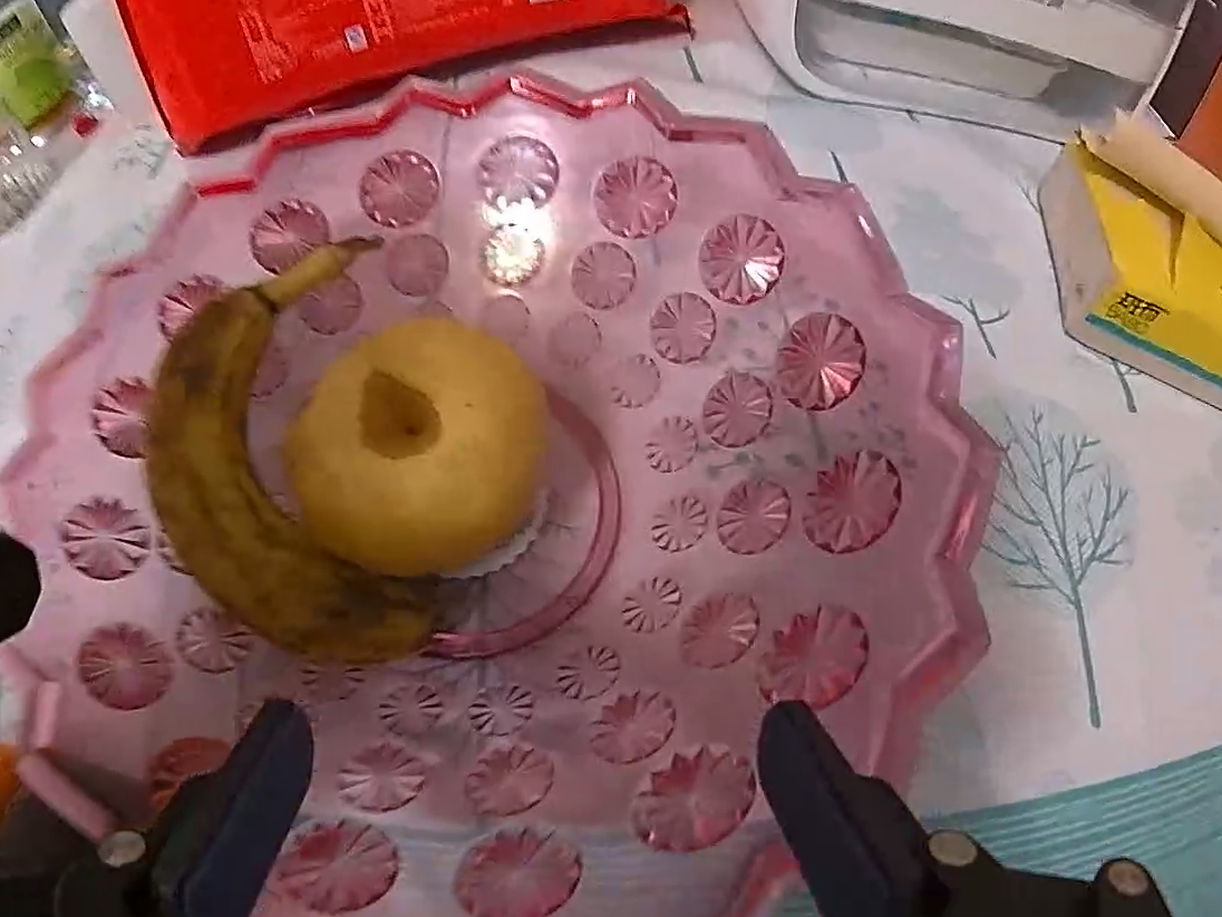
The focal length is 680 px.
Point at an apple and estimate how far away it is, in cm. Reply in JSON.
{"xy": [417, 443], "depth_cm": 16.2}
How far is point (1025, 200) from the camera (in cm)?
25.1
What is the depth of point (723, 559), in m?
0.185
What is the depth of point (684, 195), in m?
0.200
